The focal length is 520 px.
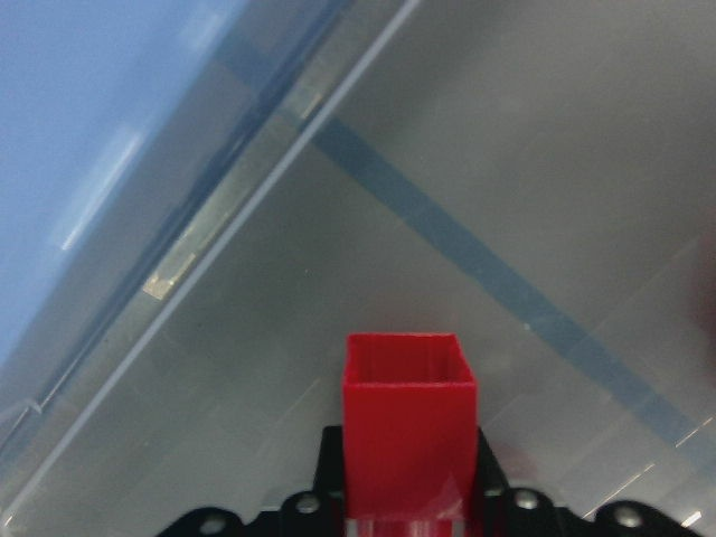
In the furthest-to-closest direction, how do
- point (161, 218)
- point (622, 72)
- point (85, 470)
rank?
point (85, 470) → point (161, 218) → point (622, 72)

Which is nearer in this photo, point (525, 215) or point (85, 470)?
point (525, 215)

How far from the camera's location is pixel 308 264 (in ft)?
0.502

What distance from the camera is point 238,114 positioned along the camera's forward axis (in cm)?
14.3

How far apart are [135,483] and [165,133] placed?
0.397 ft

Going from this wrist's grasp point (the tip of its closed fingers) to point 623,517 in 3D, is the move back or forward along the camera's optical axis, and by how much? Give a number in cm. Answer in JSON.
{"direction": "back", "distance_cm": 5.8}

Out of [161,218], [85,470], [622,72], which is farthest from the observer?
[85,470]

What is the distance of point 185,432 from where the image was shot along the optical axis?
17.3cm

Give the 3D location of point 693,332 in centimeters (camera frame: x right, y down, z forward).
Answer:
(9.2, 1.8, 14.4)

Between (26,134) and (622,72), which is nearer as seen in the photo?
(622,72)

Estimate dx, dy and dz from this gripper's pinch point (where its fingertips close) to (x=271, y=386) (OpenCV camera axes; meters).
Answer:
(-0.041, -0.021, 0.004)

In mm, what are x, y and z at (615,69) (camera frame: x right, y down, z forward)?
(64, -50, 130)

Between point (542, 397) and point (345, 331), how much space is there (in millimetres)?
62

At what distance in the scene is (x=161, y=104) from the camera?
0.146 metres

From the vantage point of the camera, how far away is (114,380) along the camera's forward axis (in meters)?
0.171

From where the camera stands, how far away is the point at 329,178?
146 mm

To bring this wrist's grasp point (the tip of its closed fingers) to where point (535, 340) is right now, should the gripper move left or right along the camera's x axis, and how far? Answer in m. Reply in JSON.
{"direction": "right", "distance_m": 0.038}

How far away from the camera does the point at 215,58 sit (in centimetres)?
14.0

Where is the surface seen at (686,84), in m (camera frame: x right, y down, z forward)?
(0.081, -0.046, 0.129)

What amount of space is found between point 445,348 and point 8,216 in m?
0.140

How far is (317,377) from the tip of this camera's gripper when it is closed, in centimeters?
3.6

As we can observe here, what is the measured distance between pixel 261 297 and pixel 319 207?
3.3cm

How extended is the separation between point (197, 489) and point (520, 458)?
4.29 inches

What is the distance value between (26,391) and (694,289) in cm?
21.0

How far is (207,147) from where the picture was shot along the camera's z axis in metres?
0.145

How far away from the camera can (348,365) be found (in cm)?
13.5

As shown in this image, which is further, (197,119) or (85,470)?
(85,470)
